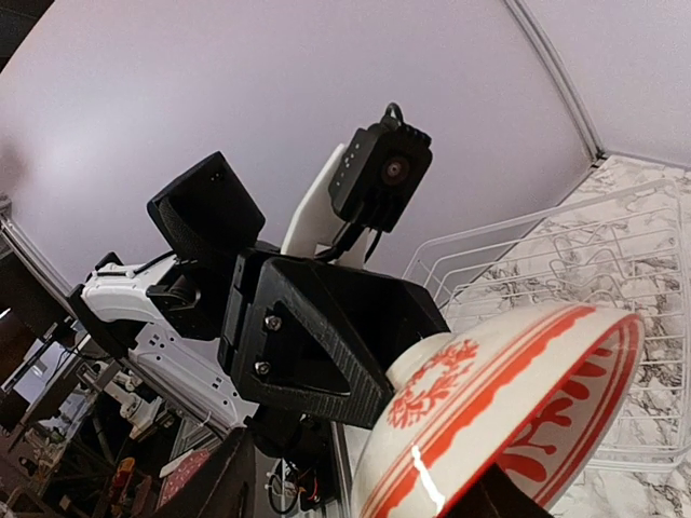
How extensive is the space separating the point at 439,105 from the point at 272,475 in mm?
707

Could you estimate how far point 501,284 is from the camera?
56.6 cm

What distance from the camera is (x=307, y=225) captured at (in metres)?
0.187

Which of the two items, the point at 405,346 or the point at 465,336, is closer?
the point at 465,336

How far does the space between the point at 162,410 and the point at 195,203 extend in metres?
1.249

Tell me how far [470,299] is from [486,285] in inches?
1.45

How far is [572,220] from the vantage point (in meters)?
0.541

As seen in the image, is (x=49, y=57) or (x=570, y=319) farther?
(x=49, y=57)

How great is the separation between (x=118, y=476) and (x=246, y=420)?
9.338 ft

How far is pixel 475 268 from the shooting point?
2.145 feet

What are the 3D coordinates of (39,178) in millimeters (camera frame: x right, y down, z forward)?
(-569, -149, 544)

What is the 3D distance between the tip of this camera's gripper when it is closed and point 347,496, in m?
0.441

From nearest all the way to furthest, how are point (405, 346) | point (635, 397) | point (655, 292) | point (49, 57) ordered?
point (405, 346) < point (635, 397) < point (655, 292) < point (49, 57)

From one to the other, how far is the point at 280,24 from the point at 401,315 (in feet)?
1.756

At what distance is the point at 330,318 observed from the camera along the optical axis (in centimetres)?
13.4

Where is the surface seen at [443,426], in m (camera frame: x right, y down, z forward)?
(0.021, 0.033, 0.065)

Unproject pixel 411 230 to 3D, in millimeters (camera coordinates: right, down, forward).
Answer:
(135, -46, 661)

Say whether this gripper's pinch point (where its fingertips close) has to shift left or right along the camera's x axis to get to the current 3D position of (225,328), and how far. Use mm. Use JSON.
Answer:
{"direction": "left", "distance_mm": 57}

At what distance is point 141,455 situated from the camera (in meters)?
2.530

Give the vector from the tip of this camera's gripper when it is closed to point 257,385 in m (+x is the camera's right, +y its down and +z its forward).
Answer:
(-0.035, 0.004, 0.057)

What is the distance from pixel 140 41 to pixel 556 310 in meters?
0.679

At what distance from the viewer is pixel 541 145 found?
0.636m

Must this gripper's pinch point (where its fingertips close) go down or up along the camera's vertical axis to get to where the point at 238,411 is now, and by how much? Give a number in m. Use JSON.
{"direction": "down", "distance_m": 0.159}

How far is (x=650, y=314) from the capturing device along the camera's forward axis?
0.323 m

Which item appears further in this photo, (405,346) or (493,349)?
(405,346)

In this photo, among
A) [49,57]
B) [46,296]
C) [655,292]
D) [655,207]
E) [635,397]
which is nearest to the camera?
[635,397]

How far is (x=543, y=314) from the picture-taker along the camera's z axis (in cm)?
7.5
